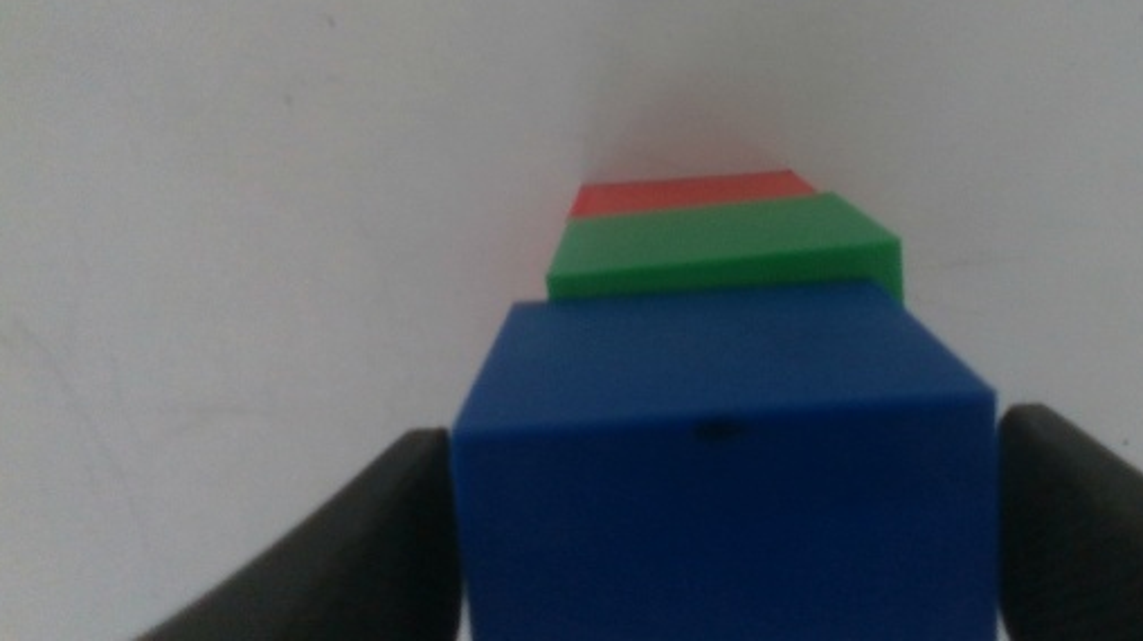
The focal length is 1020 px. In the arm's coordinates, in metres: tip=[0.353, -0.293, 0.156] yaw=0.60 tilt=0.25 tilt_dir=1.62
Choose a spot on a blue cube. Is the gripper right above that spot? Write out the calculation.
Blue cube: at (723, 484)
Going straight down, the gripper lands at: (737, 501)
Offset right in the image ≈ -0.002 m
Offset up in the image ≈ 0.004 m
Image right, in the arm's axes = (cos(yaw), sin(yaw)) = (cos(0.60), sin(0.60)) = (0.825, 0.565)
Image up, in the arm's axes = (-sin(yaw), cos(yaw)) = (-0.565, 0.825)
Move = offset right × image right + offset up × image up = -0.002 × (0.825, 0.565) + 0.004 × (-0.565, 0.825) = (-0.004, 0.002) m
Target = tip + move = (0.353, -0.293) + (-0.004, 0.002) = (0.349, -0.291) m
Length of the move = √((-0.004)² + 0.002²) = 0.004 m
Lined up (within 0.02 m)? 0.004 < 0.02, so yes
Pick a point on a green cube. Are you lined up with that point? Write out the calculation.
Green cube: at (727, 248)
Going straight down, the gripper lands at: (737, 501)
Offset right in the image ≈ 0.009 m
Offset up in the image ≈ 0.019 m
Image right, in the arm's axes = (cos(yaw), sin(yaw)) = (cos(0.60), sin(0.60)) = (0.825, 0.565)
Image up, in the arm's axes = (-sin(yaw), cos(yaw)) = (-0.565, 0.825)
Move = offset right × image right + offset up × image up = 0.009 × (0.825, 0.565) + 0.019 × (-0.565, 0.825) = (-0.003, 0.021) m
Target = tip + move = (0.353, -0.293) + (-0.003, 0.021) = (0.350, -0.272) m
Length of the move = √((-0.003)² + 0.021²) = 0.021 m
Lined up (within 0.02 m)? 0.021 ≥ 0.02, so no
